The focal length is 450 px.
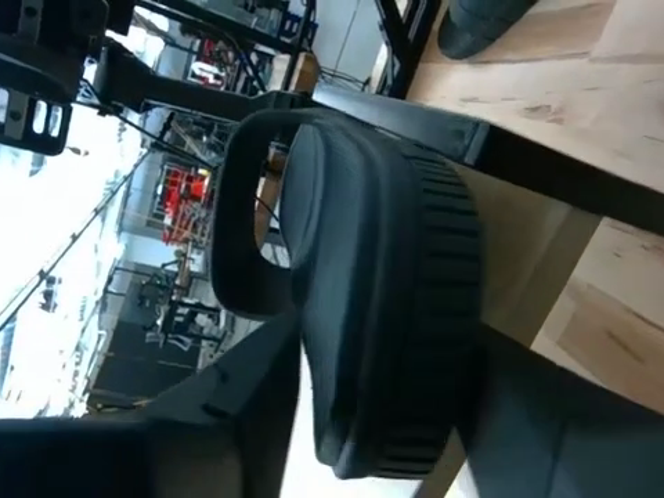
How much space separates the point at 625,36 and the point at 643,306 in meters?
0.18

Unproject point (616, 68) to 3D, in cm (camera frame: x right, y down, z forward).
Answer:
(19.0, -12.0, 29.4)

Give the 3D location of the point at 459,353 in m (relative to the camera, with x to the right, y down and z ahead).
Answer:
(0.024, 0.020, 0.084)

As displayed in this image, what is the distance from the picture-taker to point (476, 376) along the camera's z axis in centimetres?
8.3

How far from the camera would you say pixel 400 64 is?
23.15 inches

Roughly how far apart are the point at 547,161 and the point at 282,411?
7.9 cm

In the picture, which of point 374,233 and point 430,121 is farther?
point 430,121

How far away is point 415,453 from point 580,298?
9.28 inches

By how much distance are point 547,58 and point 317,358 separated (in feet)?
1.19

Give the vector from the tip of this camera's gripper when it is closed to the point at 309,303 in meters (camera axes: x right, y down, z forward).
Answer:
(-0.017, -0.006, 0.005)

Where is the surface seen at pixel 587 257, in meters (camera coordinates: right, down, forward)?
(0.162, 0.006, 0.280)

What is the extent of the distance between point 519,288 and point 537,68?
31.7cm

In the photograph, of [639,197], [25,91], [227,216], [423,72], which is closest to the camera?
[639,197]

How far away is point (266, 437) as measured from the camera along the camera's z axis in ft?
0.24

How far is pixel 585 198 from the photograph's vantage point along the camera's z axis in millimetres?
108

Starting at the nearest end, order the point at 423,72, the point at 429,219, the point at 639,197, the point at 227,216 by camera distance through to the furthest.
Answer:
the point at 429,219 → the point at 639,197 → the point at 227,216 → the point at 423,72

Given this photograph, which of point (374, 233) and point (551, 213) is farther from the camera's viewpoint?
point (551, 213)

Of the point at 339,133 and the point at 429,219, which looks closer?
the point at 429,219

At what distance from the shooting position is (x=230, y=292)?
18.1 centimetres

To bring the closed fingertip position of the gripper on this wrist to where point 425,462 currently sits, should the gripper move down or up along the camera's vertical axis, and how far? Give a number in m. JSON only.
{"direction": "down", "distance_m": 0.023}

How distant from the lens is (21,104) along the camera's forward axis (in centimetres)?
28.2

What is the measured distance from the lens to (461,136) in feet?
0.35

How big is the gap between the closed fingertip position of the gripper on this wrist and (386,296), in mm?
29

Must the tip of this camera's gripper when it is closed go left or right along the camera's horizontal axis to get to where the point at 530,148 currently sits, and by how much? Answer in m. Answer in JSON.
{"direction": "right", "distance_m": 0.033}

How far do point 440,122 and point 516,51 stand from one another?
349mm

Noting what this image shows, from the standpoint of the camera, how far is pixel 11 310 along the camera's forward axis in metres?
3.96

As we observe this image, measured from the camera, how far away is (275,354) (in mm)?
79
